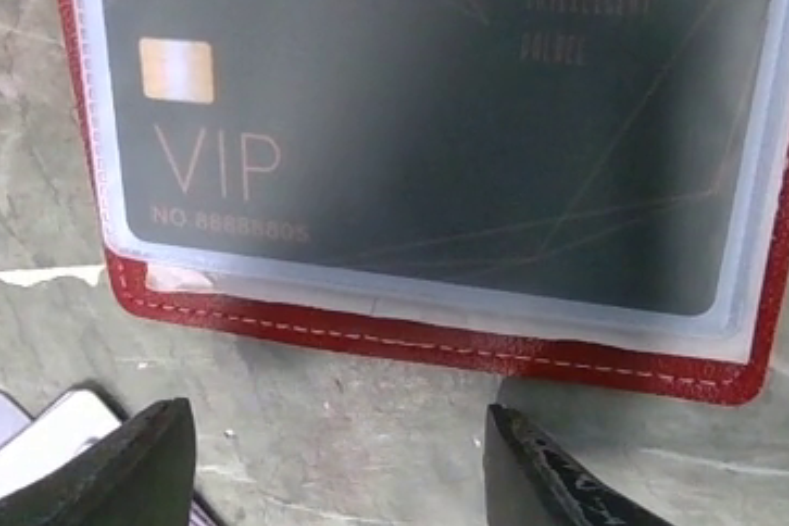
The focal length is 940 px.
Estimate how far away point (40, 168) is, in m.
0.157
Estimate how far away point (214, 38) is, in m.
0.126
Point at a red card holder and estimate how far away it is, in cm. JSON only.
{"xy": [305, 327], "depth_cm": 14.9}
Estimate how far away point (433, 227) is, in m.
0.129
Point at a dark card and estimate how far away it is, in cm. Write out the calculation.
Position in the image: (437, 44)
Edge pixels: (111, 75), (752, 91)
Span in the image = sqrt((752 - 111)**2 + (91 - 75)**2) = 641 px
Real span ~ 8.5 cm
Distance = focal length * real span / span in the image = 940 * 8.5 / 641 = 12.5 cm
